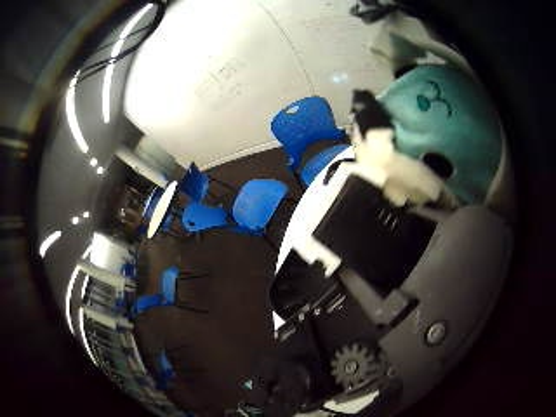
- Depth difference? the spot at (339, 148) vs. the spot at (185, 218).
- about 0.13 meters
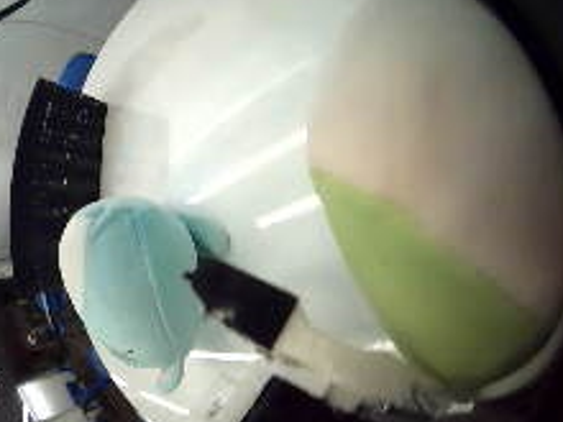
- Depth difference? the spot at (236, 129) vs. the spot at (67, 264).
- about 0.07 meters
